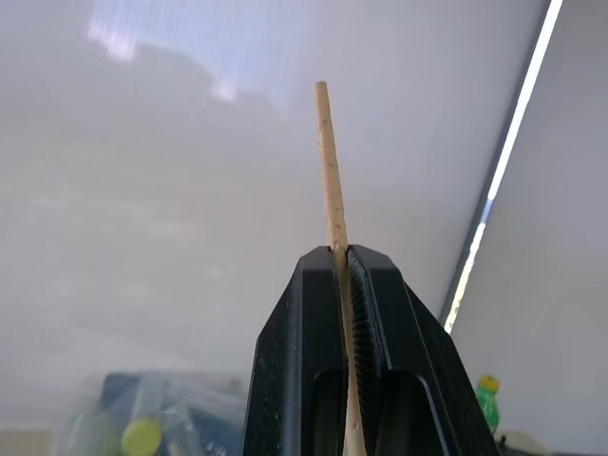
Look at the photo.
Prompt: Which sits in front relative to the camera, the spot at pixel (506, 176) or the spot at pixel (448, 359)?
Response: The spot at pixel (448, 359)

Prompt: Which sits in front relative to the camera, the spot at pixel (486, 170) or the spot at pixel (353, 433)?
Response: The spot at pixel (353, 433)

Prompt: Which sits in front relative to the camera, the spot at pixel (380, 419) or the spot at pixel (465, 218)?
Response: The spot at pixel (380, 419)

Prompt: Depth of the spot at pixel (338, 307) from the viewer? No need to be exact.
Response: 7 cm

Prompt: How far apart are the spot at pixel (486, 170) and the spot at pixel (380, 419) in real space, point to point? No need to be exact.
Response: 92 cm

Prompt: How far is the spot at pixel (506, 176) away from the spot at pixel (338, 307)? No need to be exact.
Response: 93 cm

